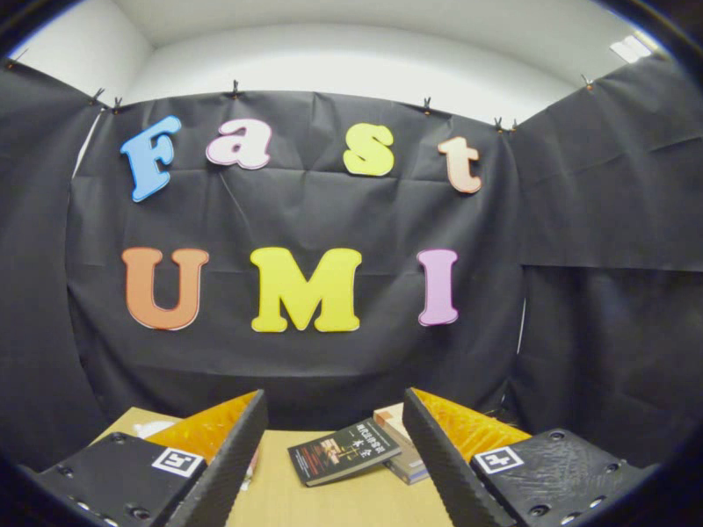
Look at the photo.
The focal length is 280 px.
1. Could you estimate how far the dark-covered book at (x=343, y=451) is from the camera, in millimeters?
566 millimeters
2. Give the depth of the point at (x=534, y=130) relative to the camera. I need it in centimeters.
88.5 centimeters
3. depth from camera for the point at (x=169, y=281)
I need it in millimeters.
792 millimeters
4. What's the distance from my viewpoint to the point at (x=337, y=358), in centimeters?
89.0 centimeters
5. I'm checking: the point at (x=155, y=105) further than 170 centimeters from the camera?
No
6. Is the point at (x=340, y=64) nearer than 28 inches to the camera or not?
No
